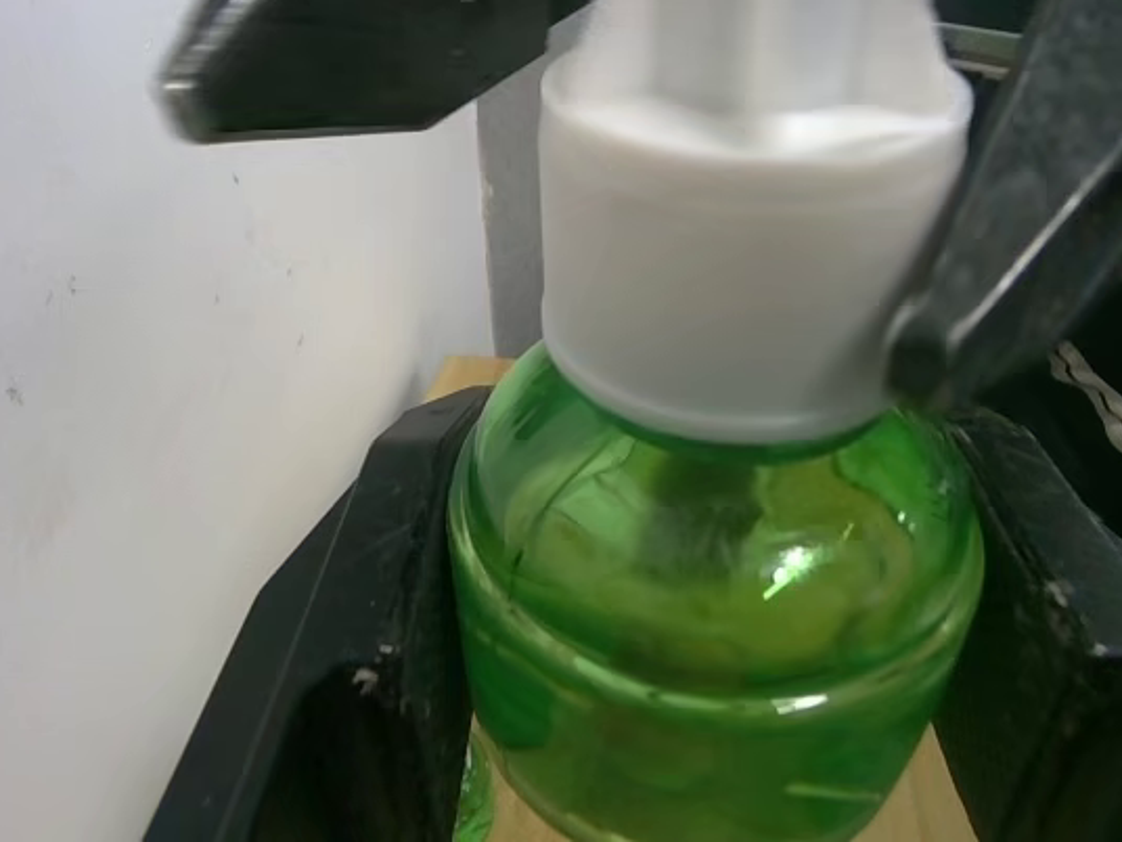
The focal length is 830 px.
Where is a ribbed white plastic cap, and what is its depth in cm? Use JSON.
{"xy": [706, 281], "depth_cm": 5.2}
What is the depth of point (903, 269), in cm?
5.3
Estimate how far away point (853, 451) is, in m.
0.062
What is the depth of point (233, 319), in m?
0.322
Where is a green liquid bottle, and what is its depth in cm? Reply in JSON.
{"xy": [710, 633], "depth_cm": 5.8}
